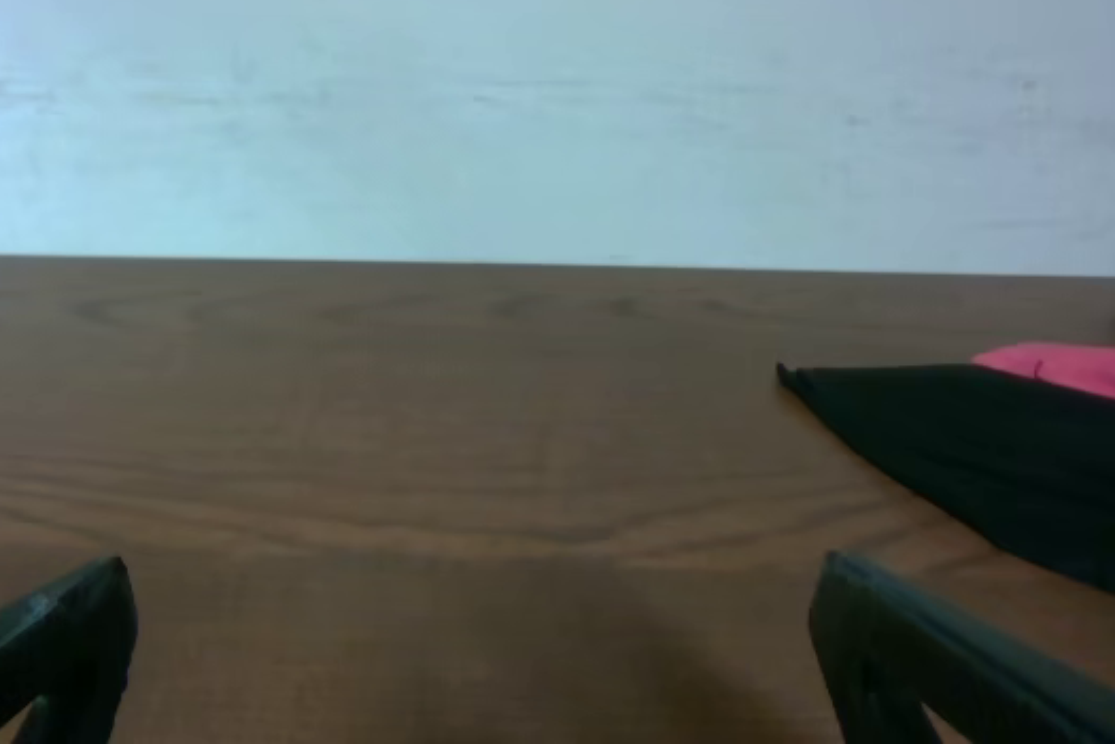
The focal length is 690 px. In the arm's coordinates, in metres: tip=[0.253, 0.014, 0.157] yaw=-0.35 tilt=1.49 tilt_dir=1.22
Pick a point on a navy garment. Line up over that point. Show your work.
Navy garment: pixel (1022, 449)
Where the gripper would land: below the image
Gap right in the image ≈ 0.295 m
Gap up in the image ≈ 0.235 m
Image right, in the arm's axes = (cos(yaw), sin(yaw)) = (cos(-0.35), sin(-0.35)) = (0.939, -0.343)
Image up, in the arm's axes = (-sin(yaw), cos(yaw)) = (0.343, 0.939)
Move = gap right * image right + gap up * image up = 0.295 * (0.939, -0.343) + 0.235 * (0.343, 0.939) = (0.358, 0.119) m
New position = tip + move = (0.253, 0.014) + (0.358, 0.119) = (0.611, 0.133) m
Distance to move = sqrt(0.358^2 + 0.119^2) = 0.377 m
Lined up to begin with (within 0.02 m)? 0.377 >= 0.02, so no
